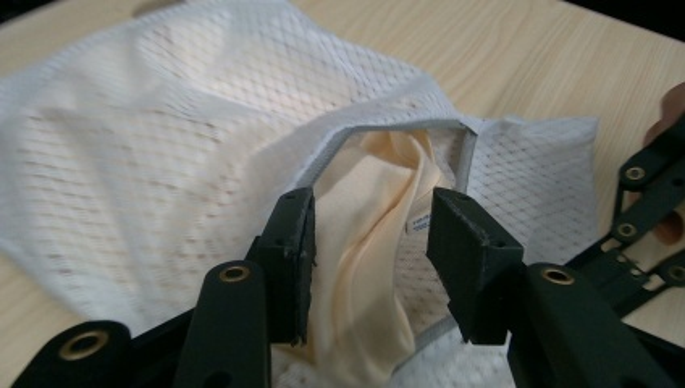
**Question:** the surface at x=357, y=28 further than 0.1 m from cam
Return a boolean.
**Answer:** True

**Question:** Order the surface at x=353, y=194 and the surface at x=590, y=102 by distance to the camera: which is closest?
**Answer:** The surface at x=353, y=194

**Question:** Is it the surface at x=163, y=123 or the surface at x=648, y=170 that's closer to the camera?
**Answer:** The surface at x=648, y=170

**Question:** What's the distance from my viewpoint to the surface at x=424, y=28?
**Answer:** 0.304 m

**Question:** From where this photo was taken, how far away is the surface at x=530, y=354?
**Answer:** 0.065 m

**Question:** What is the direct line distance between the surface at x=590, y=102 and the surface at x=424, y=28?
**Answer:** 0.144 m

